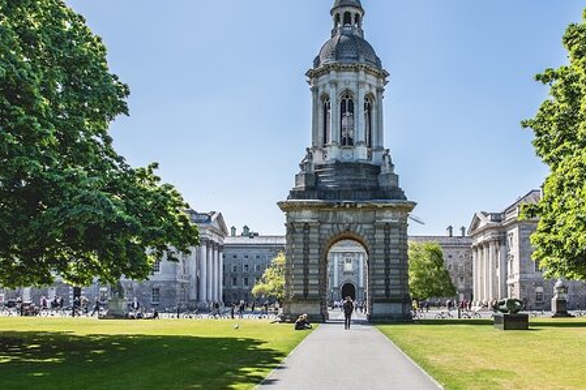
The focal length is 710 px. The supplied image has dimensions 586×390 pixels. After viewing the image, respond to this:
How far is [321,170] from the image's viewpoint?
50.8 meters

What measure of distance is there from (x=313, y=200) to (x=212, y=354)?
27.0 metres

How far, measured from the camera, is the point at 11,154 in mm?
19885

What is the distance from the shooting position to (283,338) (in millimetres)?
29303

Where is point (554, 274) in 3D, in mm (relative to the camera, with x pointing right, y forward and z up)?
(8947, 23792, -2729)

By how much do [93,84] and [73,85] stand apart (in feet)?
2.21

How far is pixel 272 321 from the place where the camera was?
48087 millimetres

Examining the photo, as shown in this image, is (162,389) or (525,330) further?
(525,330)

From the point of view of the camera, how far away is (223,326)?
42.4 meters

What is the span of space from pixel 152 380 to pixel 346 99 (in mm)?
38655

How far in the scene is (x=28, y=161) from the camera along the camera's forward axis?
771 inches

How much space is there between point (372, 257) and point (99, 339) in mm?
22805

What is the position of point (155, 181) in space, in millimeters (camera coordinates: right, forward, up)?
(-5075, 27045, 480)

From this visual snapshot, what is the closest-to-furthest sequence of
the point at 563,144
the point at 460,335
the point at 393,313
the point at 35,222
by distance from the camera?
the point at 35,222, the point at 563,144, the point at 460,335, the point at 393,313

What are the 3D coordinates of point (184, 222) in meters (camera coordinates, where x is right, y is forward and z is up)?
(-3.85, 25.84, -0.98)

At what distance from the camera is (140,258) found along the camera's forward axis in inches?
882

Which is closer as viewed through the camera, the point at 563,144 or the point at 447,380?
the point at 447,380

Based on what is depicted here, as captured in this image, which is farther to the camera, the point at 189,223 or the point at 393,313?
the point at 393,313

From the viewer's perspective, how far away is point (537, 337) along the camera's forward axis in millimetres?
29181

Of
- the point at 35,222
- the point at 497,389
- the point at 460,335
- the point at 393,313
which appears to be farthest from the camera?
the point at 393,313

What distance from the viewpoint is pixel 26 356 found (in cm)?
2165

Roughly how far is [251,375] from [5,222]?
8378 millimetres

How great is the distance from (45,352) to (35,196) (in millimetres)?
5410
